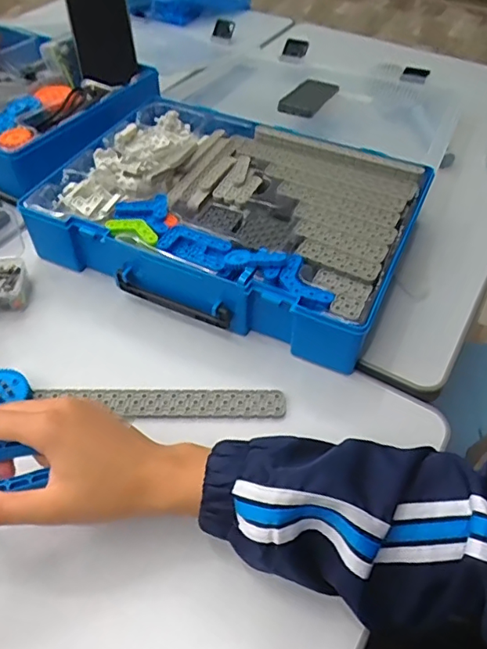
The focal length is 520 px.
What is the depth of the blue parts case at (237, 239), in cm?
56.0
